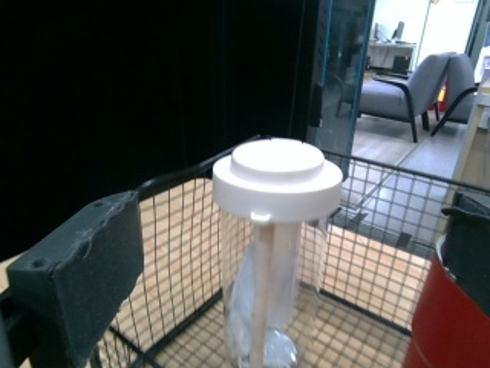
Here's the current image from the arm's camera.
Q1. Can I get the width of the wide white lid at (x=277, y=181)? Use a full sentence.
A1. The breadth of the wide white lid at (x=277, y=181) is about 0.076 m.

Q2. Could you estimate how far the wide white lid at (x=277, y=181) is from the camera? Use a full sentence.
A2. Relative to the camera, the wide white lid at (x=277, y=181) sits at a depth of 0.187 m.

